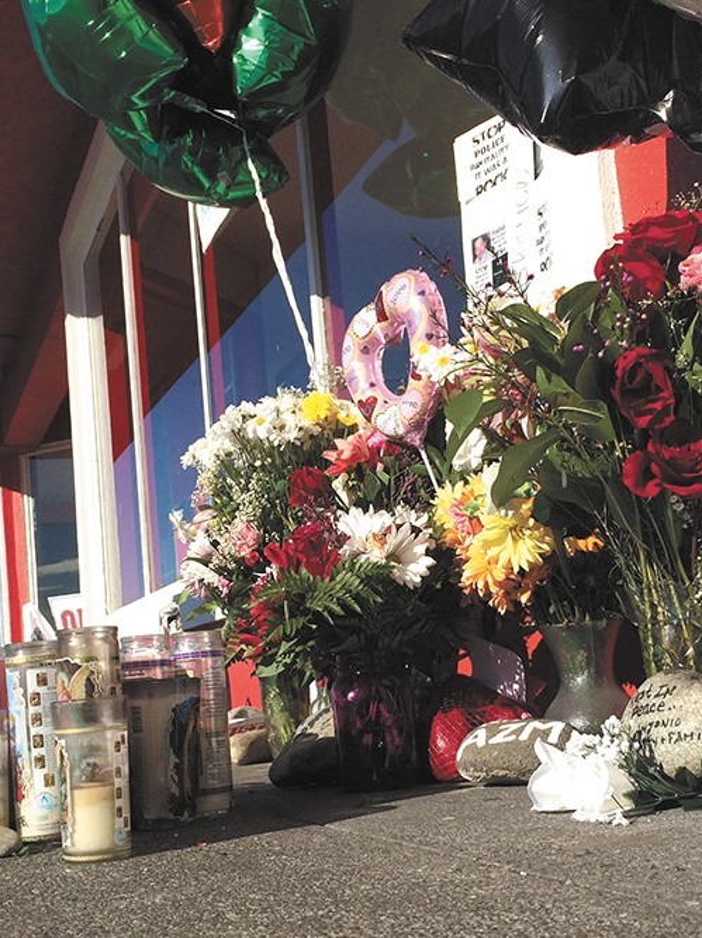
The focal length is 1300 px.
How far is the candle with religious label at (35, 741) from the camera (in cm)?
177.2
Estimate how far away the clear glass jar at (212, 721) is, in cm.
204.7
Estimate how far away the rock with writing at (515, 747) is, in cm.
208.0
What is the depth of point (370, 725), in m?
2.268
